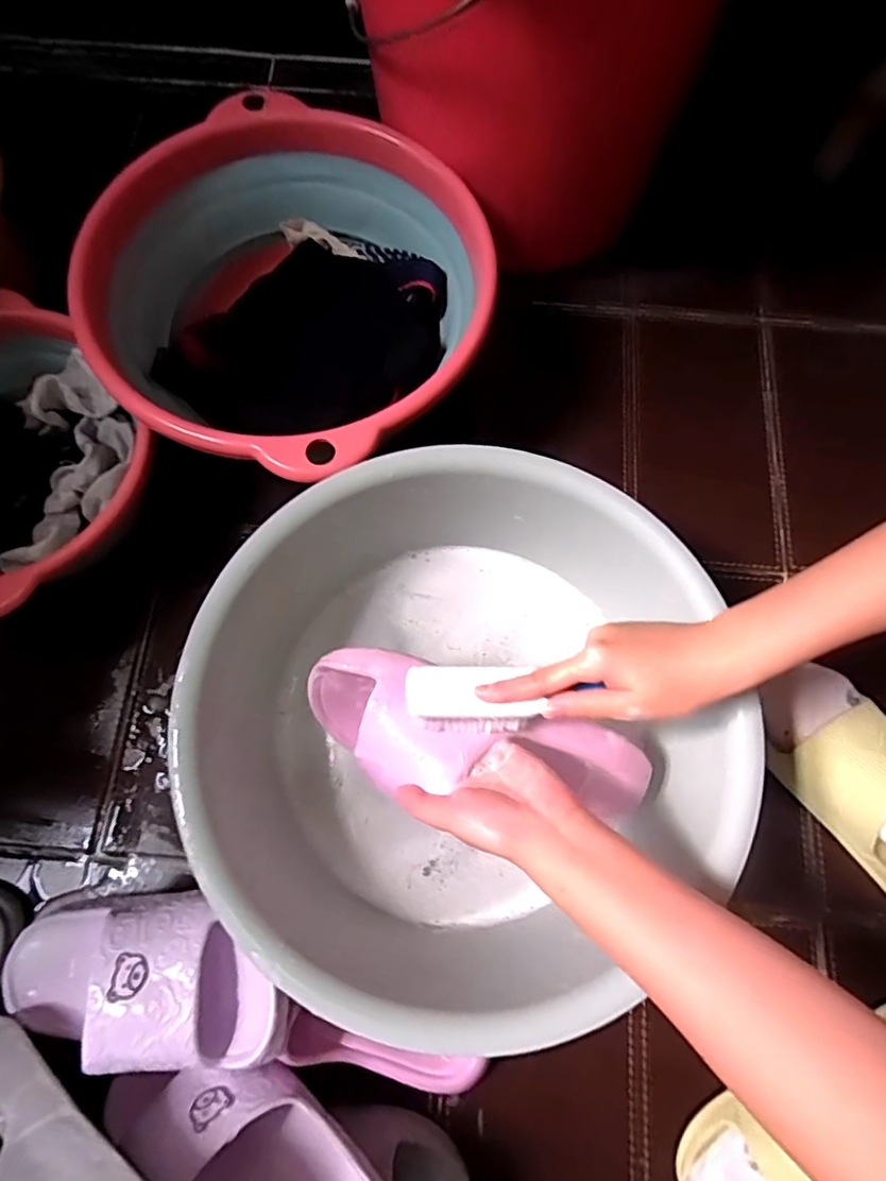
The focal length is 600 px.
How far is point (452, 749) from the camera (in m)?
0.395
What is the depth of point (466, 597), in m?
0.393
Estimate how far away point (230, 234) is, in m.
0.501
